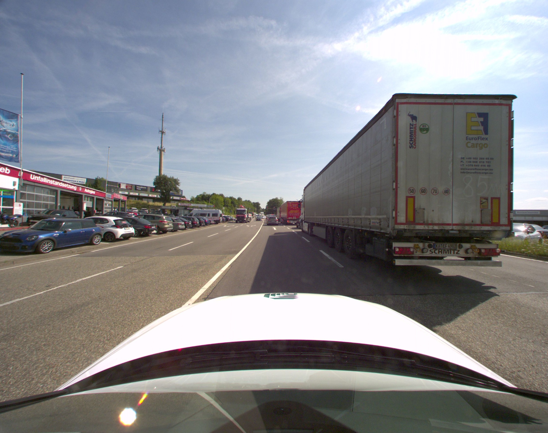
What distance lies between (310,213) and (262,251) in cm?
634

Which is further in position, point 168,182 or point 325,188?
point 168,182

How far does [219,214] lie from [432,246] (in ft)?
119

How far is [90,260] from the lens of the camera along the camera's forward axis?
781cm

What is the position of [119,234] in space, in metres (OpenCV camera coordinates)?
(-9.89, 1.19, 12.85)

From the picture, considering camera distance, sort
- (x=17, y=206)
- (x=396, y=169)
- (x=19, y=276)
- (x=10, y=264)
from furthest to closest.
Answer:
(x=17, y=206)
(x=10, y=264)
(x=19, y=276)
(x=396, y=169)

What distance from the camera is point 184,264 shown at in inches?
265

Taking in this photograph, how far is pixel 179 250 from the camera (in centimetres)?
980

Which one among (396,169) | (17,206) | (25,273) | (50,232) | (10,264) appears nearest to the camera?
(396,169)

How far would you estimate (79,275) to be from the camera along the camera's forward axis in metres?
5.73

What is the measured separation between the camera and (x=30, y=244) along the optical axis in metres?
8.54

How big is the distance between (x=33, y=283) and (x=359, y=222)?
8617mm

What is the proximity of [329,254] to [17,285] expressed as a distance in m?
8.83

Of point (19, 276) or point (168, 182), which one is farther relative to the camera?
point (168, 182)

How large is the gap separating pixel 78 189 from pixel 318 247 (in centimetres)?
3119

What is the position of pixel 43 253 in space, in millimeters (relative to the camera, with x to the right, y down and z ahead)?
(-10203, 1635, 8908)

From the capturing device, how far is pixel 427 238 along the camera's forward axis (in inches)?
235

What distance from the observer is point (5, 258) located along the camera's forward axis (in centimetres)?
797

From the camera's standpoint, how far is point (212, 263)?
266 inches

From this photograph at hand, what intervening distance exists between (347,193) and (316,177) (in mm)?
5563

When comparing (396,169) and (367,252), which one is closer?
(396,169)

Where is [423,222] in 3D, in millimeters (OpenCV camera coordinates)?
(3163, 163, 4451)

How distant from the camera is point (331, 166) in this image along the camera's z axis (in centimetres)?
941
